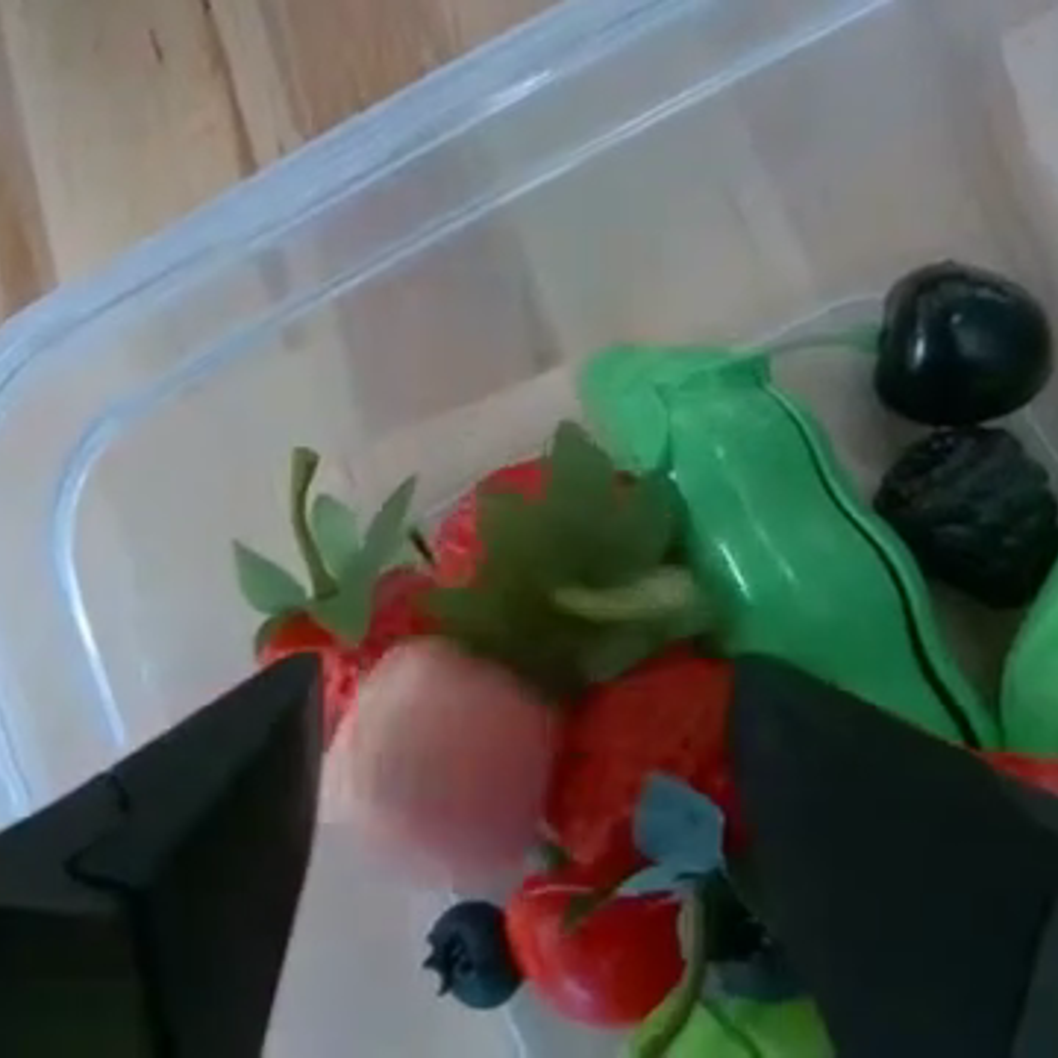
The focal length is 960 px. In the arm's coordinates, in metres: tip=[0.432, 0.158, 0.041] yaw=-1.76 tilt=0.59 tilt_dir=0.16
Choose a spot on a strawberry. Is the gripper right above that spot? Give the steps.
Strawberry: at (339, 618)
Where the gripper would land: (562, 706)
Offset right in the picture ≈ -0.030 m
Offset up in the picture ≈ 0.012 m
Picture right, in the arm's axes = (cos(yaw), sin(yaw)) = (cos(-1.76), sin(-1.76)) = (-0.188, -0.982)
Picture up, in the arm's axes = (-sin(yaw), cos(yaw)) = (0.982, -0.188)
Move = offset right · picture right + offset up · picture up = -0.030 · (-0.188, -0.982) + 0.012 · (0.982, -0.188) = (0.017, 0.027) m
Goal = tip + move = (0.432, 0.158) + (0.017, 0.027) = (0.449, 0.185) m
Distance to move = √(0.017² + 0.027²) = 0.032 m
Lined up (within 0.02 m)? 0.032 ≥ 0.02, so no
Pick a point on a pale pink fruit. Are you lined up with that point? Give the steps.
Pale pink fruit: at (442, 750)
Where the gripper would land: (562, 706)
Offset right in the picture ≈ -0.013 m
Offset up in the picture ≈ -0.006 m
Picture right, in the arm's axes = (cos(yaw), sin(yaw)) = (cos(-1.76), sin(-1.76)) = (-0.188, -0.982)
Picture up, in the arm's axes = (-sin(yaw), cos(yaw)) = (0.982, -0.188)
Move = offset right · picture right + offset up · picture up = -0.013 · (-0.188, -0.982) + (-0.006) · (0.982, -0.188) = (-0.003, 0.014) m
Goal = tip + move = (0.432, 0.158) + (-0.003, 0.014) = (0.429, 0.172) m
Distance to move = √((-0.003)² + 0.014²) = 0.014 m
Lined up (within 0.02 m)? 0.014 < 0.02, so yes
